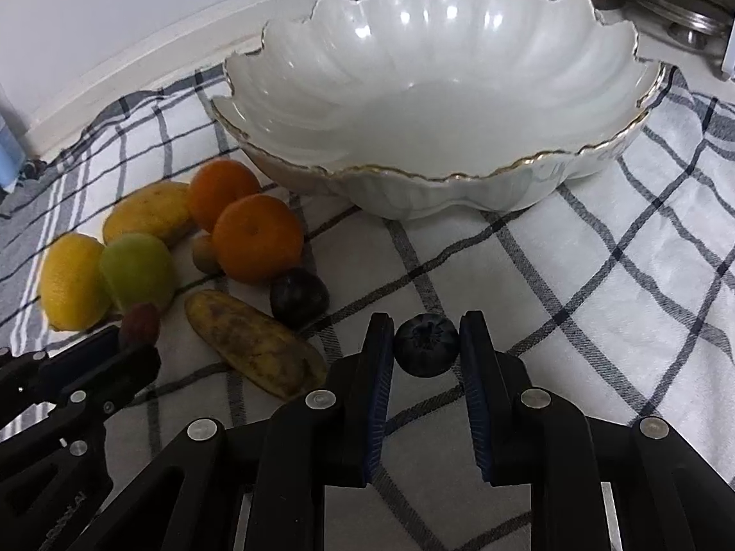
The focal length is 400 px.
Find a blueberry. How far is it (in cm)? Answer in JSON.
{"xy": [426, 345], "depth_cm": 11.4}
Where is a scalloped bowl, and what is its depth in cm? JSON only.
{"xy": [612, 151], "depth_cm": 17.1}
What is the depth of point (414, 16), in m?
0.330
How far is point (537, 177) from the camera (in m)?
0.152
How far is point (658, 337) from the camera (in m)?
0.160
